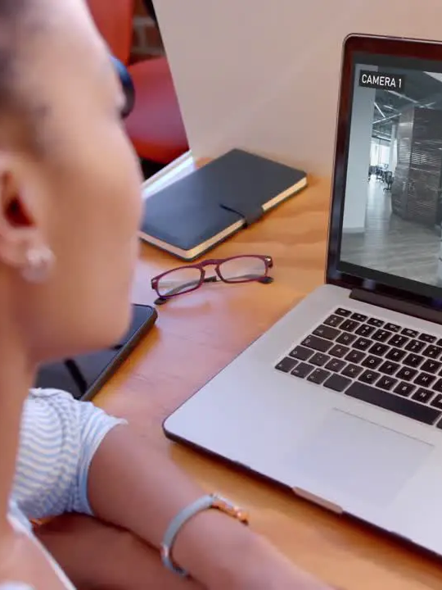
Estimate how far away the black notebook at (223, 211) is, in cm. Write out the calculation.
Opposite edges: (145, 241), (284, 164)
Physical size across the line of sight ≈ 20.8 cm
Apparent size = √((284 - 145)² + (241 - 164)²) = 159 px
Focal length ≈ 780 px
Distance = focal length · physical size / apparent size = 780 · 20.8 / 159 = 102.0 cm
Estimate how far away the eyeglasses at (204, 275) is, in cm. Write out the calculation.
Opposite edges: (151, 287), (273, 263)
Physical size across the line of sight ≈ 14.4 cm
Apparent size = √((273 - 151)² + (287 - 263)²) = 124 px
Distance = focal length · physical size / apparent size = 780 · 14.4 / 124 = 90.6 cm
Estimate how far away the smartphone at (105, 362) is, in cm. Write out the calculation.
Opposite edges: (38, 387), (155, 308)
Physical size across the line of sight ≈ 13.3 cm
Apparent size = √((155 - 38)² + (387 - 308)²) = 141 px
Distance = focal length · physical size / apparent size = 780 · 13.3 / 141 = 73.6 cm
